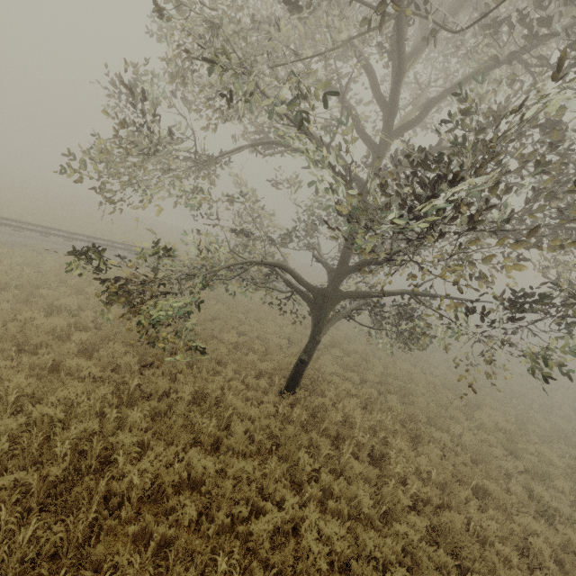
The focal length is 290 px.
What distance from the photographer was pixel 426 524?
602cm

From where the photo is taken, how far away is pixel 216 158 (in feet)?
27.6

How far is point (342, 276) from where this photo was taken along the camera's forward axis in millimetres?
8688

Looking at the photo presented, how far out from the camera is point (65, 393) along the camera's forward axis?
6.00 meters

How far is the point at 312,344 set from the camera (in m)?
8.93

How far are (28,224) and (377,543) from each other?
860 inches

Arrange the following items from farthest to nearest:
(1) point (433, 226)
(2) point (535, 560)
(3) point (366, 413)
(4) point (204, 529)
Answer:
(3) point (366, 413) > (2) point (535, 560) > (4) point (204, 529) > (1) point (433, 226)

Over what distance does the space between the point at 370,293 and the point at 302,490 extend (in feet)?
16.6

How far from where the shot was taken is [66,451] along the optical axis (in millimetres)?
4883

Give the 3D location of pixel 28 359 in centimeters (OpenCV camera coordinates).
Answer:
(-617, 170, 684)

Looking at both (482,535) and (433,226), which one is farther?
(482,535)

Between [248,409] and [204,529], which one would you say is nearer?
[204,529]

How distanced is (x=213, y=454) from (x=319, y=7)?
10094mm

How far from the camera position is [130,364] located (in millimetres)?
8117

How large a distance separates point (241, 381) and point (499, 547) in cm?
746

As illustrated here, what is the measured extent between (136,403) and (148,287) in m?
2.71

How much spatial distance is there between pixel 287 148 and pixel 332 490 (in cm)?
849

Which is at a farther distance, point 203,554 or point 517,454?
point 517,454

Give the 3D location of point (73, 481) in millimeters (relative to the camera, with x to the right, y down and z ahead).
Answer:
(-3328, 3007, 4465)

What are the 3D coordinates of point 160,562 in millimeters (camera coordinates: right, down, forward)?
(-1750, 3778, 3957)

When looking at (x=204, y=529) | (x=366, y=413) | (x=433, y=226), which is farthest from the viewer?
(x=366, y=413)

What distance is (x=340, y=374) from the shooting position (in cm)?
1186

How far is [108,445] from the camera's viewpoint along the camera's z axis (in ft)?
18.4
